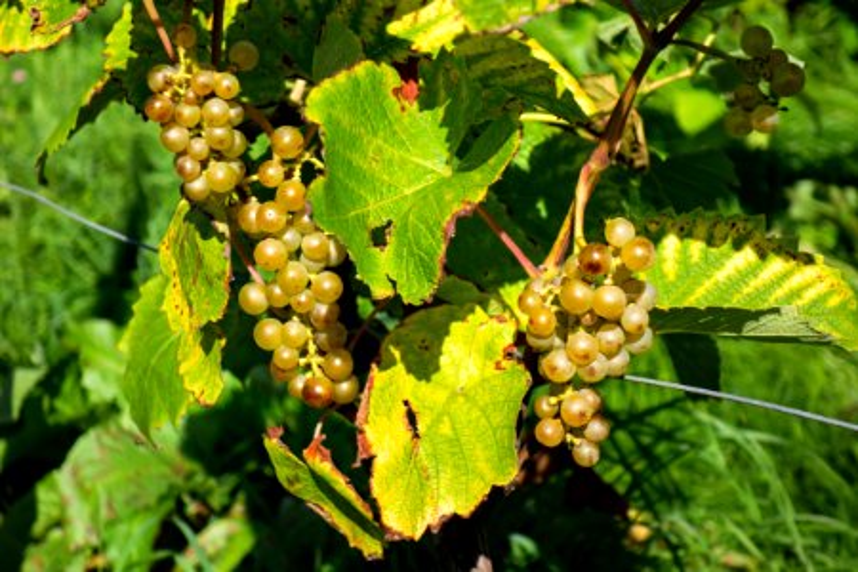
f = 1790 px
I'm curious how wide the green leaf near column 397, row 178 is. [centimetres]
8.4 centimeters
